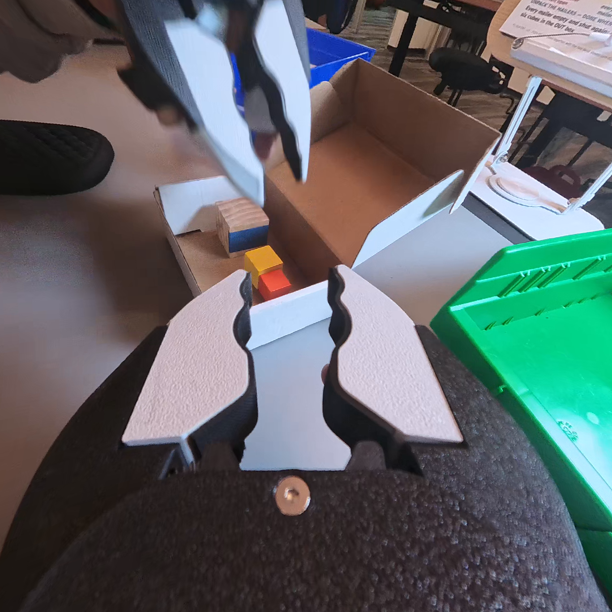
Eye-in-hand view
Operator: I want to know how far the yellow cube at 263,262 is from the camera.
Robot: 0.247 m.
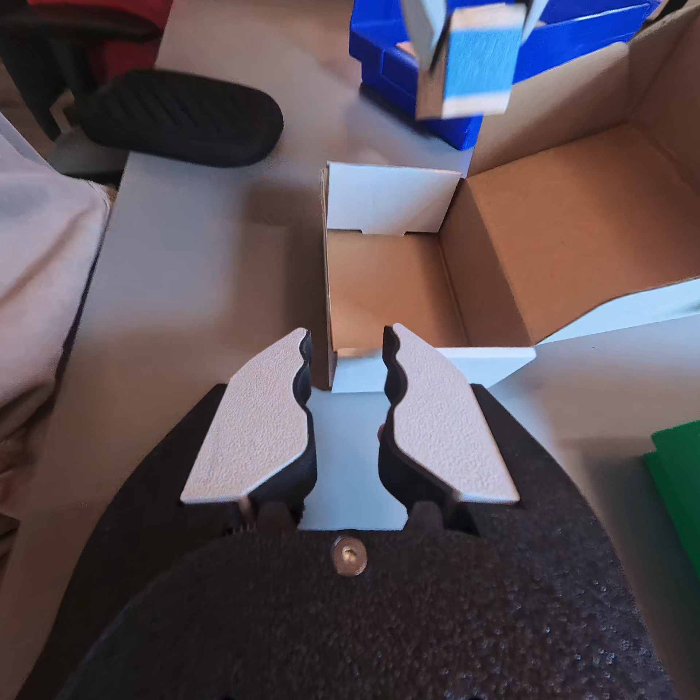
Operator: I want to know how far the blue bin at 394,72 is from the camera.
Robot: 0.333 m.
